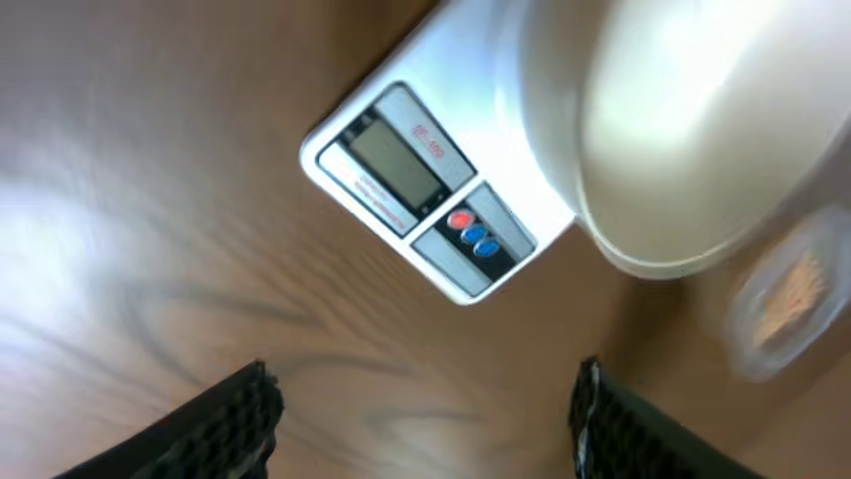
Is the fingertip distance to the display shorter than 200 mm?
Yes
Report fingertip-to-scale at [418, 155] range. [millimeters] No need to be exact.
I estimate 141 mm.
